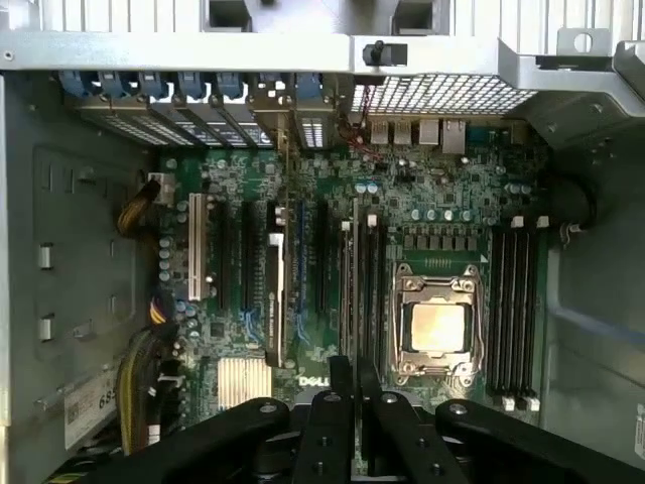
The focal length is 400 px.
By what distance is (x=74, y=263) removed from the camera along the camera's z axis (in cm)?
23.1

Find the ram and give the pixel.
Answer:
[356, 273]

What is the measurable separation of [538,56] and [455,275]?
0.180 m

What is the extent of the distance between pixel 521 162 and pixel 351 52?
0.701 ft

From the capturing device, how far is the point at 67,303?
22.5cm

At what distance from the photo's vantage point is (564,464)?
0.078 metres

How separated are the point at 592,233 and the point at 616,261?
3.2 centimetres

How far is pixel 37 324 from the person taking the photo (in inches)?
7.94

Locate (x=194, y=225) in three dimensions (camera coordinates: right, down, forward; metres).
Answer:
(-0.101, -0.017, 0.314)

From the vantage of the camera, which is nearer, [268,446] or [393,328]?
[268,446]

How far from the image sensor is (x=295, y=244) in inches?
11.55

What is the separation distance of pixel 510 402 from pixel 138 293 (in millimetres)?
307

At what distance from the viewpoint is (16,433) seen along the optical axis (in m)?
0.191

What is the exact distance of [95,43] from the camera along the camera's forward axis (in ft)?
0.565

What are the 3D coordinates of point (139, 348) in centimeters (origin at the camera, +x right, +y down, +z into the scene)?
(-11.6, 6.5, 25.1)

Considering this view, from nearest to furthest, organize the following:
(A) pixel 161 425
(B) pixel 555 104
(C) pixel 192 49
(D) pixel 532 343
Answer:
(C) pixel 192 49
(B) pixel 555 104
(A) pixel 161 425
(D) pixel 532 343

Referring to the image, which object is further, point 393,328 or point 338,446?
point 393,328

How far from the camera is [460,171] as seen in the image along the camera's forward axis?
1.063ft

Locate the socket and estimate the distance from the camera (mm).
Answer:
[436,325], 323 mm
